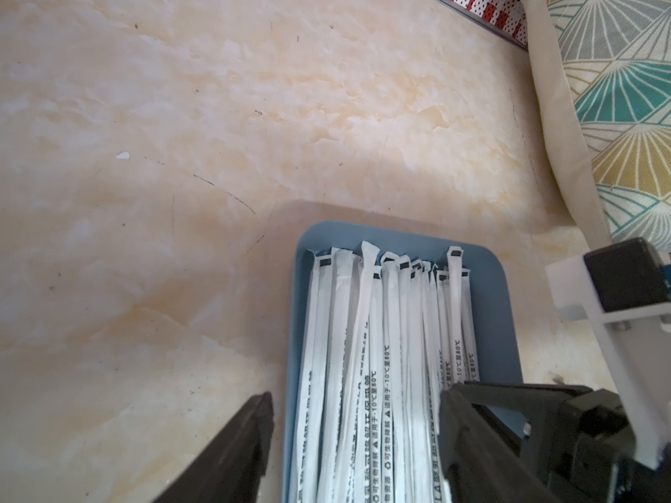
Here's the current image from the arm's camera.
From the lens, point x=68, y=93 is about 7.3 in away.
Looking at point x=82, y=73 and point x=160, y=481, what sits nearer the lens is point x=160, y=481.
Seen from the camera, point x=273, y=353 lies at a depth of 7.5 in.
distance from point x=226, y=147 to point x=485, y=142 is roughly 11.7 in
